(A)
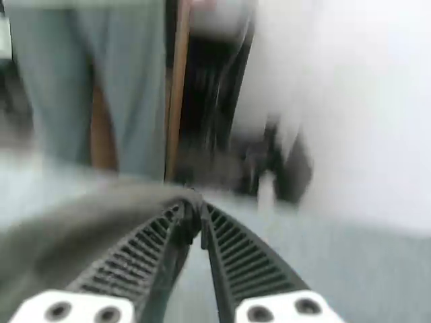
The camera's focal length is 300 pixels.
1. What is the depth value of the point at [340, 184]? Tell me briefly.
Maybe 113.4 centimetres.
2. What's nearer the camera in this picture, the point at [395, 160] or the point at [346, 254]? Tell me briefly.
It's the point at [346, 254].
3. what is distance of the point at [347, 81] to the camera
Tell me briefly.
I'd estimate 119.7 centimetres.
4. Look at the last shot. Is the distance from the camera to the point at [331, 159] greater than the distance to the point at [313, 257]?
Yes
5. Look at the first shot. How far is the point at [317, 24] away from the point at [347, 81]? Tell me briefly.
I get 46.7 centimetres.
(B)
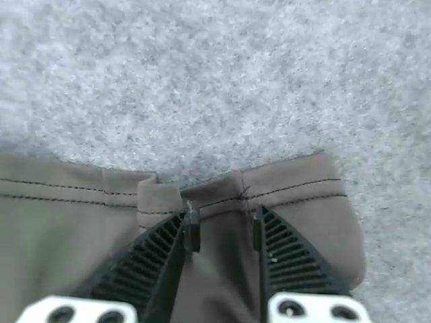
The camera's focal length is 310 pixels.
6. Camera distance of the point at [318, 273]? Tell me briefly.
8.7 centimetres or so.
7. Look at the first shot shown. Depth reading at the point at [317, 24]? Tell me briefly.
I'd say 150.2 centimetres.
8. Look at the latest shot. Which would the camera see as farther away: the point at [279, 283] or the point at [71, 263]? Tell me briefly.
The point at [71, 263] sits farther back.
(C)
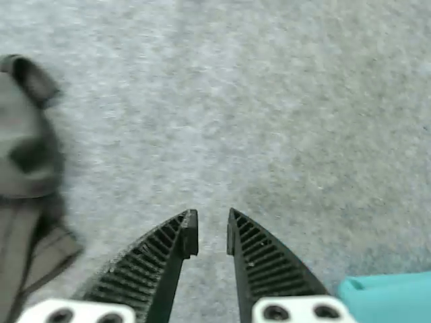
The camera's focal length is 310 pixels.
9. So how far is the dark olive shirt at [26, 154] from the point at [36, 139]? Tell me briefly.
Close to 1.0 centimetres.
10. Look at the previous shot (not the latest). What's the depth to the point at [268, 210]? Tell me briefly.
It's about 11.9 centimetres away.
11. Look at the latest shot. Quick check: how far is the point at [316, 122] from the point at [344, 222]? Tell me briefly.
6.4 centimetres or so.
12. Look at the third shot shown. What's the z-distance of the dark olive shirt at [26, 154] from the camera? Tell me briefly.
Approximately 15.3 centimetres.
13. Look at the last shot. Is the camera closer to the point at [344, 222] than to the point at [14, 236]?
No
